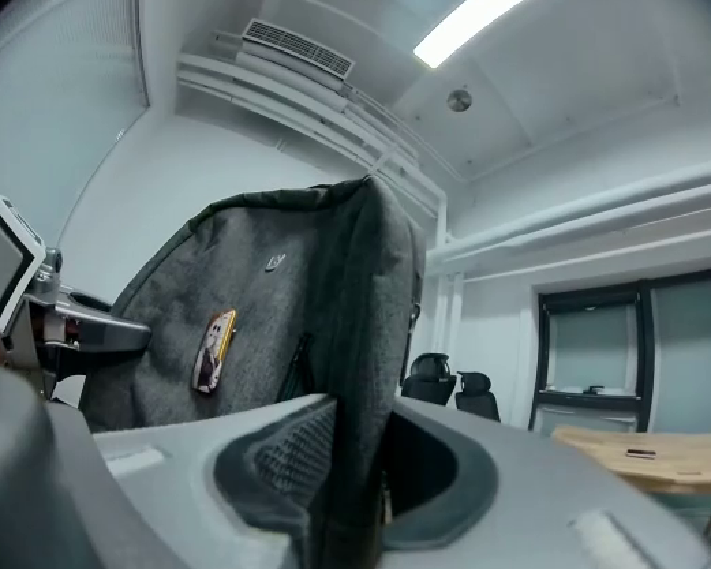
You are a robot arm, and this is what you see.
Operator: What depth does the camera see the surface at (470, 176) at, in m? Format: JSON
Robot: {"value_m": 2.14}
Operator: I need to know if the surface at (249, 184) is closer than 0.8 meters to the camera. Format: JSON
Robot: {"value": false}
Operator: Is the surface at (501, 366) farther from the camera than the surface at (195, 238)? Format: JSON
Robot: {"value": true}
Operator: At what distance from the camera does the surface at (423, 145) appear, in m? Format: JSON
Robot: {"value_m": 1.86}
